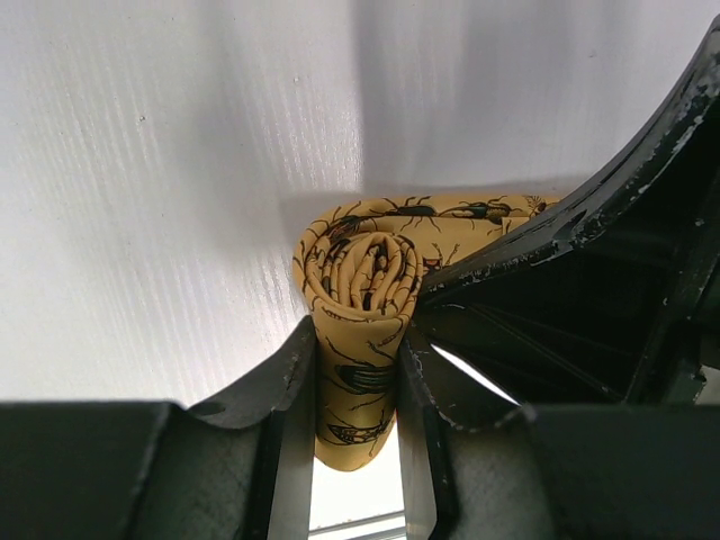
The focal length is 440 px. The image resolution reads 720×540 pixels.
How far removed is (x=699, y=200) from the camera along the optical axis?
8.0 cm

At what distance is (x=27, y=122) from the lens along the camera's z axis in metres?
0.141

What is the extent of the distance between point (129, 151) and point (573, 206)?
0.461 ft

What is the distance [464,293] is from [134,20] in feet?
0.437

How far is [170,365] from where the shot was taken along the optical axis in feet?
0.609

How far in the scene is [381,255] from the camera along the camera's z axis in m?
0.138

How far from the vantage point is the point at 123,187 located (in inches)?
6.05

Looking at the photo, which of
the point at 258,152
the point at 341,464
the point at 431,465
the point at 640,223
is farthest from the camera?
the point at 258,152

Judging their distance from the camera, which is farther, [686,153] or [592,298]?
[592,298]

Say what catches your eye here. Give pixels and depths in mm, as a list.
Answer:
- roll [360,270]: 132 mm

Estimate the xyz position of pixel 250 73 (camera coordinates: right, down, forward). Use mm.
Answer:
(-38, -67, 146)

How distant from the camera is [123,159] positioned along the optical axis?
150 millimetres

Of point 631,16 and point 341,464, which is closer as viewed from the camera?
point 341,464

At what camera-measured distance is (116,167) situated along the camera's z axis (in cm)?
15.1

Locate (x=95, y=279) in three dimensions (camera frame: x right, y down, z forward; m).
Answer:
(-0.101, 0.002, 0.165)

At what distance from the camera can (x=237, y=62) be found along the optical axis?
0.144 meters

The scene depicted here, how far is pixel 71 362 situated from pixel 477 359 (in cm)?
16.0

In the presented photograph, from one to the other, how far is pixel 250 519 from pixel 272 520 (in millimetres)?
10
